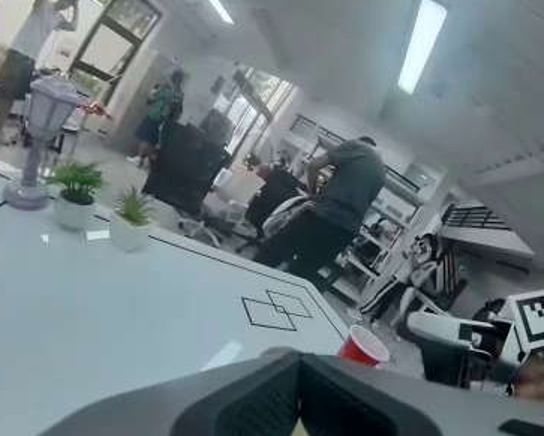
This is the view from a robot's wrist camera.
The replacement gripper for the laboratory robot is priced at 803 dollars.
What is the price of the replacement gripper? The replacement gripper is priced at 803 dollars.
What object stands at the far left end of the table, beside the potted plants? A lamp shaped like a lantern
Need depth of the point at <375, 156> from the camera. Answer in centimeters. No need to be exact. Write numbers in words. One hundred forty centimetres
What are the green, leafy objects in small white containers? They are small potted plants.
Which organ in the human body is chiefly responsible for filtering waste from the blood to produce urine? The kidneys filter waste from the blood to produce urine.
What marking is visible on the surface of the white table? Overlapping black square outlines
